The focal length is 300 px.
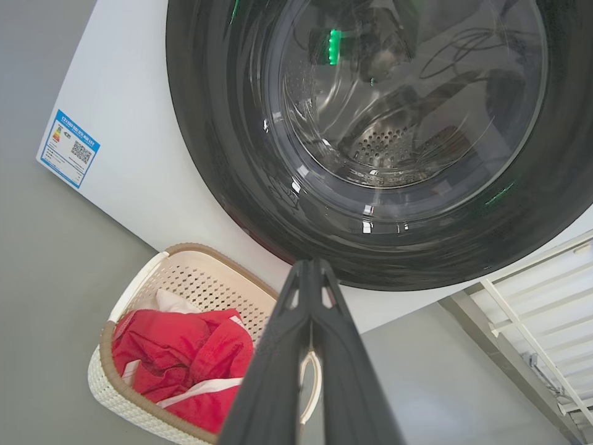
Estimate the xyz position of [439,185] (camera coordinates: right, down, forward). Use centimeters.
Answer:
(17.6, -4.5, 36.0)

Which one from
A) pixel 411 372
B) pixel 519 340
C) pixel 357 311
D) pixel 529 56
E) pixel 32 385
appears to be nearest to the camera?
pixel 529 56

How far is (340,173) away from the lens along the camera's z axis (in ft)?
1.270

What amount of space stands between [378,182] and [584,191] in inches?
8.43

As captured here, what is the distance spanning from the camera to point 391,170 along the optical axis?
0.372m

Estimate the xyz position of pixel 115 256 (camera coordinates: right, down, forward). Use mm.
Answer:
(-282, 54, 490)

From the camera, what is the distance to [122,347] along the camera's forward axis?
0.394 meters

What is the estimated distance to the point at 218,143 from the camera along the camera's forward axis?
34.0cm

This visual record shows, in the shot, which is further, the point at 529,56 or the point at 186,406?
the point at 186,406

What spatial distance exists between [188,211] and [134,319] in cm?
15.9

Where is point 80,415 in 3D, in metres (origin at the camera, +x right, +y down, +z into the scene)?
(-0.248, 0.221, 0.358)

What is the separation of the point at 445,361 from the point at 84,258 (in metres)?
1.176

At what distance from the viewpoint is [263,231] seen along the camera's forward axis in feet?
1.293

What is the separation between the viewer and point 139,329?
402 mm

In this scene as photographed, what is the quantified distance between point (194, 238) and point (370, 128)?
0.309 metres

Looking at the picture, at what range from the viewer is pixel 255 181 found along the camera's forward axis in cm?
36.4

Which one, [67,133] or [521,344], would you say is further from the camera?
[521,344]

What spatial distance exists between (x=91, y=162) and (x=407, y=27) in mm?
438

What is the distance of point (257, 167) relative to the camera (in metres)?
0.357

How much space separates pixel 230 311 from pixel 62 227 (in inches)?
10.84

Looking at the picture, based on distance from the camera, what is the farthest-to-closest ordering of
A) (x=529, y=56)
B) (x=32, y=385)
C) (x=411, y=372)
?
1. (x=411, y=372)
2. (x=32, y=385)
3. (x=529, y=56)

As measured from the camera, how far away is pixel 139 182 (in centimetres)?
43.7

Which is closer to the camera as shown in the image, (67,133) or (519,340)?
(67,133)
